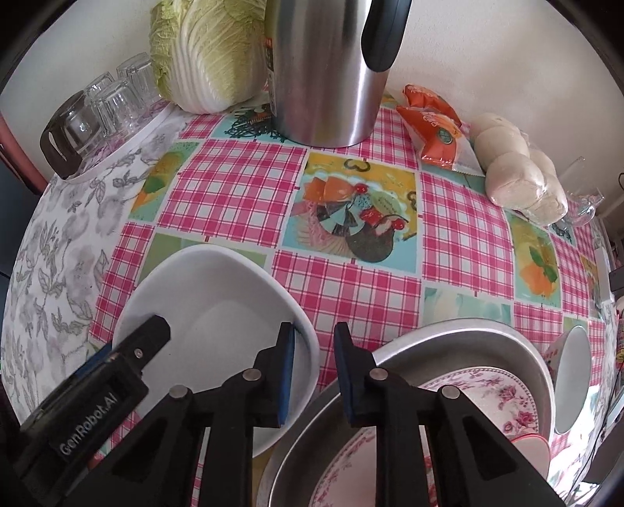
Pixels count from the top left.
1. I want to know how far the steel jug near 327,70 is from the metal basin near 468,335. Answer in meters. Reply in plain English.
The distance of the steel jug near 327,70 from the metal basin near 468,335 is about 0.230 meters.
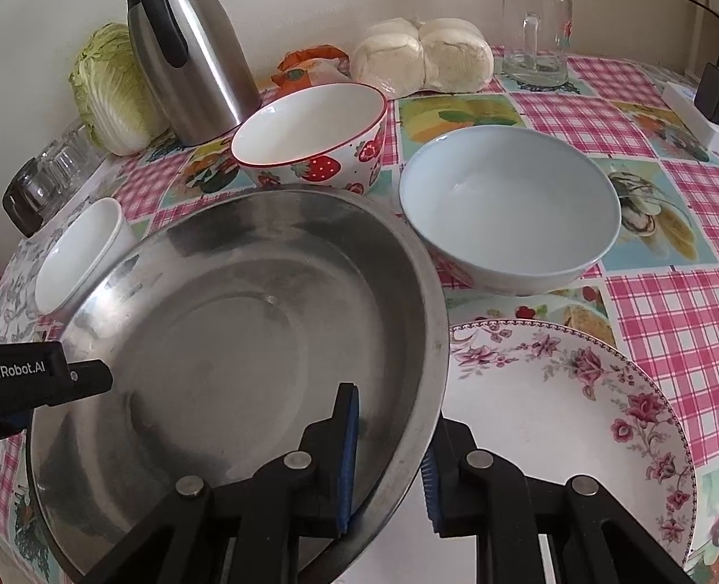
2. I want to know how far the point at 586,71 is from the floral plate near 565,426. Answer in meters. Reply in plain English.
The distance of the point at 586,71 from the floral plate near 565,426 is about 0.468 meters.
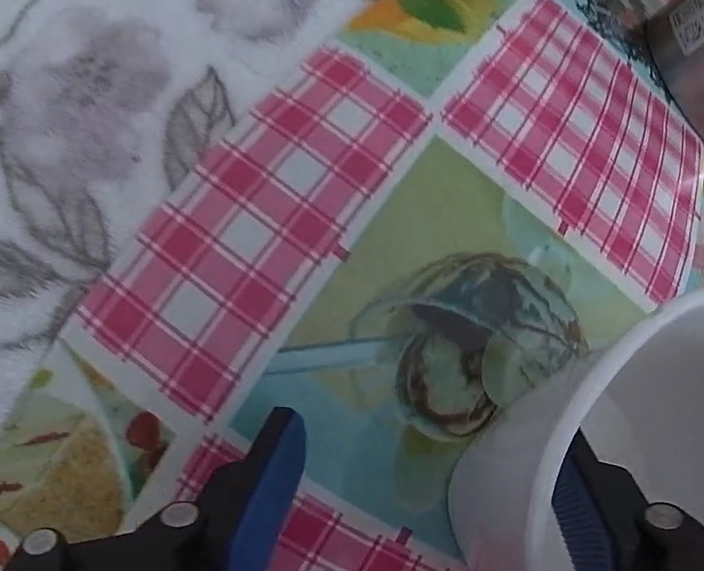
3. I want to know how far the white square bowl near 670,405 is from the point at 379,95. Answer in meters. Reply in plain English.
The distance of the white square bowl near 670,405 from the point at 379,95 is about 0.145 meters.
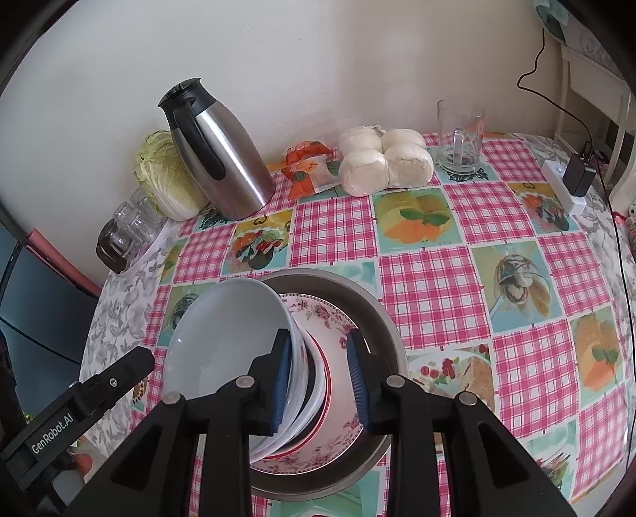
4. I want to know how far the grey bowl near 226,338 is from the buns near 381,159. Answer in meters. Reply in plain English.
The distance of the grey bowl near 226,338 from the buns near 381,159 is about 0.304 meters.
